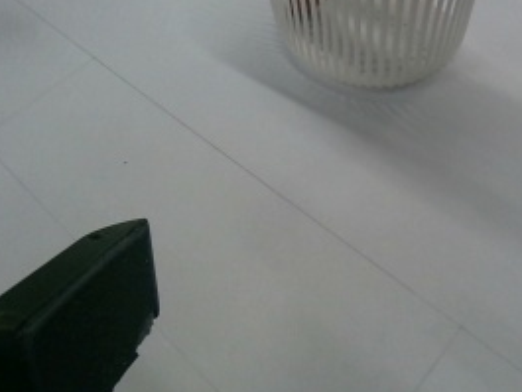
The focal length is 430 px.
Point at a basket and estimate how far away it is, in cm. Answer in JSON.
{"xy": [373, 26], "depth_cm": 22.5}
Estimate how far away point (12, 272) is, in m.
0.23
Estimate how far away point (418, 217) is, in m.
0.23
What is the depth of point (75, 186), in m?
0.25
